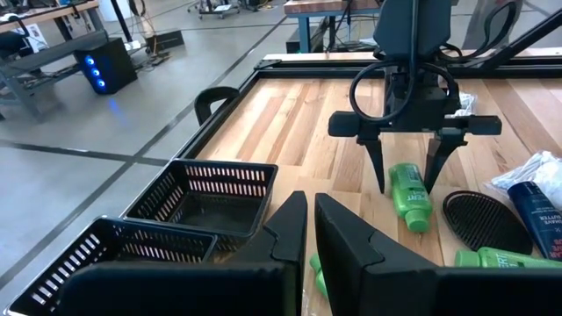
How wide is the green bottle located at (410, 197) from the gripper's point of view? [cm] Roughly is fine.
4 cm.

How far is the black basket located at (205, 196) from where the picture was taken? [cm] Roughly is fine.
41 cm.

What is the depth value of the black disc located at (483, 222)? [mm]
313 mm.

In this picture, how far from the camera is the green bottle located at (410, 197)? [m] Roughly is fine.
0.33 m.

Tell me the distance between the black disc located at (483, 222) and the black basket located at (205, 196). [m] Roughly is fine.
0.35 m.

